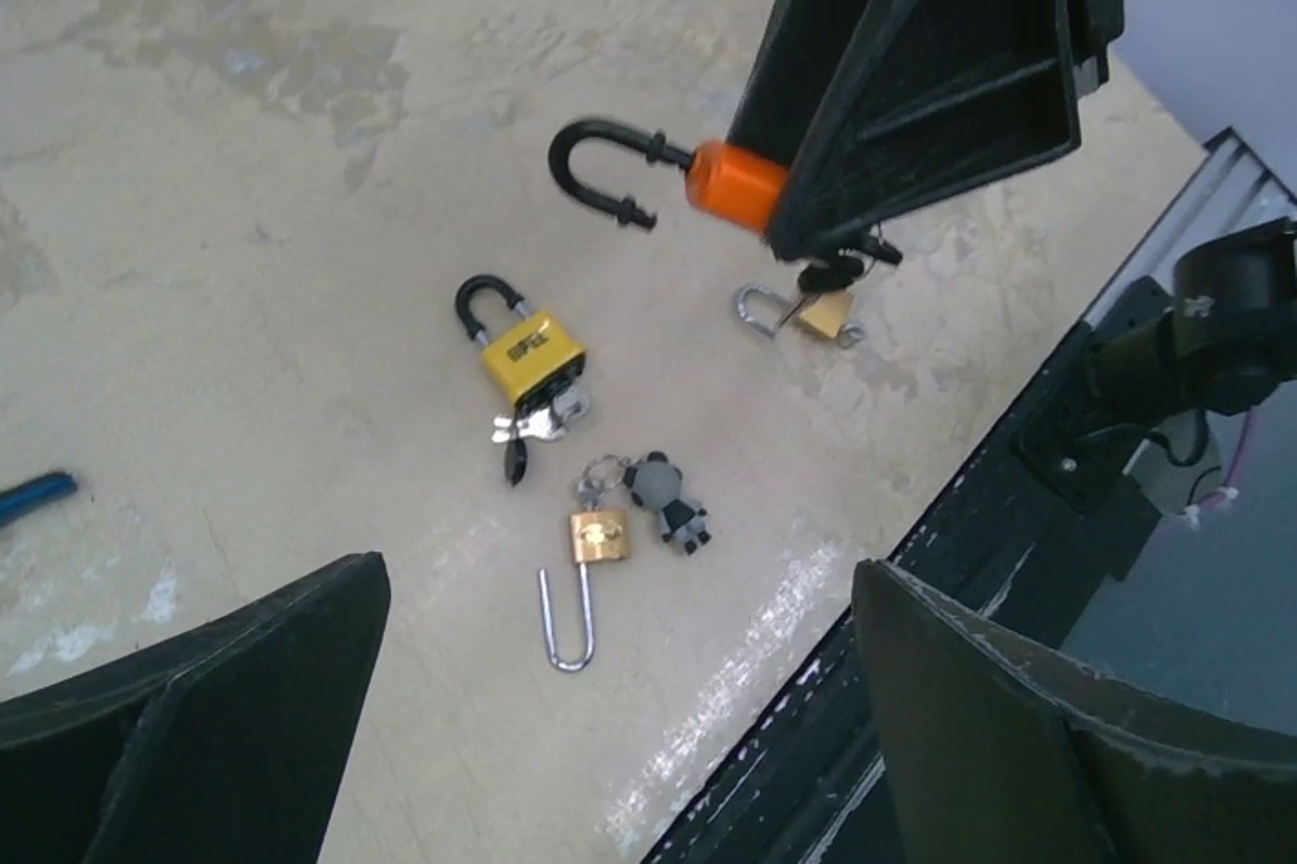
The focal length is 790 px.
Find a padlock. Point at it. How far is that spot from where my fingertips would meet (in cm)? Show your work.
Where the fingertips would meet: pixel (616, 574), depth ≈ 14.8 cm
Padlock: pixel (536, 357), depth ≈ 40.9 cm
Forward = object depth - fingertip depth = 40.9 - 14.8 = 26.1 cm
Right of the fingertips ≈ -5.6 cm
Down from the fingertips ≈ -7.0 cm
Straight-line distance = sqrt(forward^2 + right^2 + down^2) = sqrt(26.1^2 + (-5.6)^2 + (-7.0)^2) = 27.6 cm
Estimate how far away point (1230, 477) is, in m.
0.549
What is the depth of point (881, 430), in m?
0.489
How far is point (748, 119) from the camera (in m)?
0.242
